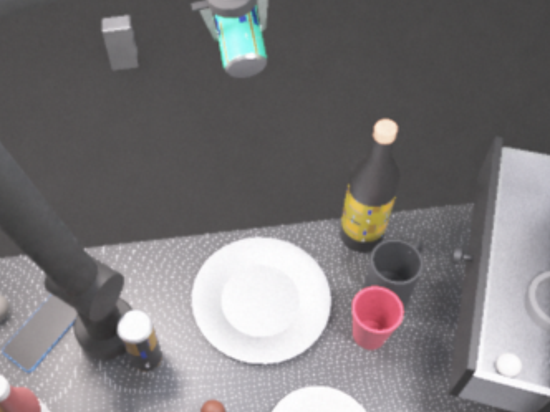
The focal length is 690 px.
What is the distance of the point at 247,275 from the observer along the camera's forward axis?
121.0 cm

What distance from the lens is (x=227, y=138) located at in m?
2.450

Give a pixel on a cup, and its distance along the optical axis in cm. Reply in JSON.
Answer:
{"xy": [375, 315], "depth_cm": 115.4}

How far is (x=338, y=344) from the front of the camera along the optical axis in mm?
1149

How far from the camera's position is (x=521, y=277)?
1.083 m

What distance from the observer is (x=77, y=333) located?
3.645 feet

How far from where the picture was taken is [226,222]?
226.0 cm

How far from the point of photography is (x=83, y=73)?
2.618 meters

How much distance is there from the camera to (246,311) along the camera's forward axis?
3.847ft
